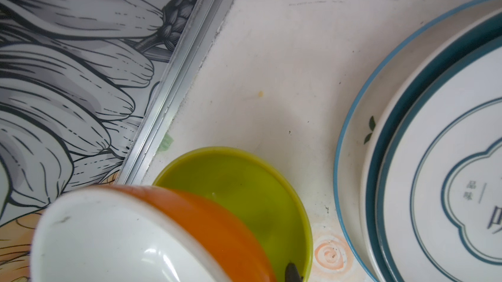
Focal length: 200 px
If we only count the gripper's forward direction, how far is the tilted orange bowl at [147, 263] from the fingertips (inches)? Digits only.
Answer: 0.7
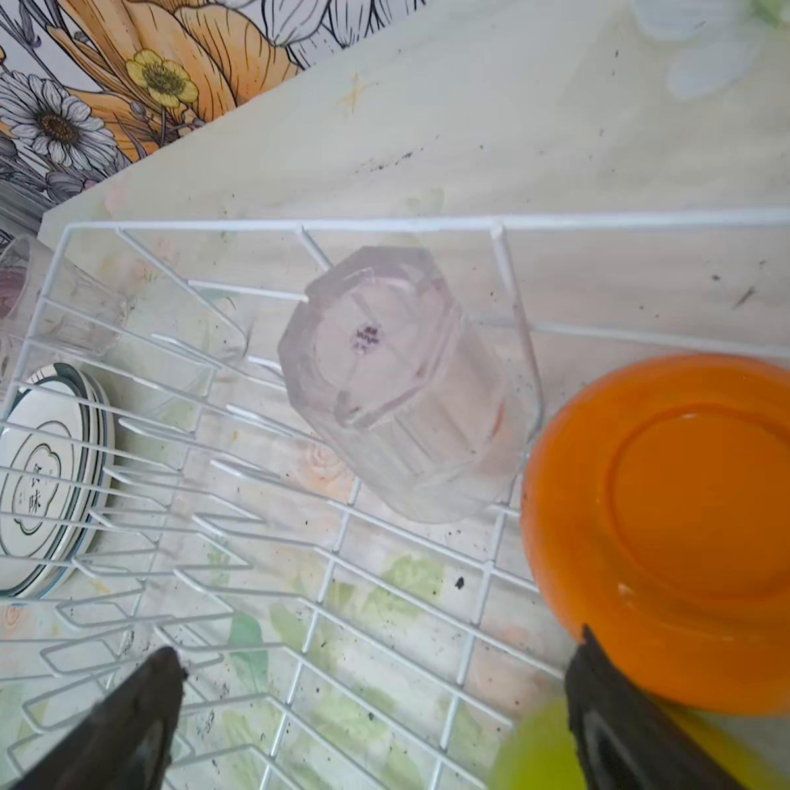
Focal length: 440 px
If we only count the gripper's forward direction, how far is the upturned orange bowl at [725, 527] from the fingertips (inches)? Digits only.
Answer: 1.2
